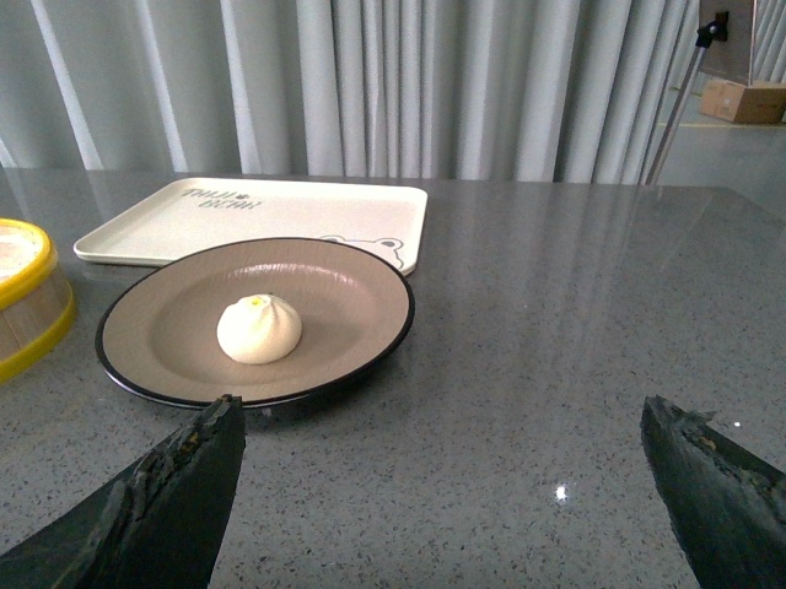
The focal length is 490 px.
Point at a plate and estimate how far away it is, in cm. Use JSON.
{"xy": [156, 344], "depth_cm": 34.7}
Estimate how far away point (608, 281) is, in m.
0.492
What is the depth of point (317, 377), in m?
0.297
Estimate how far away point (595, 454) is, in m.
0.300
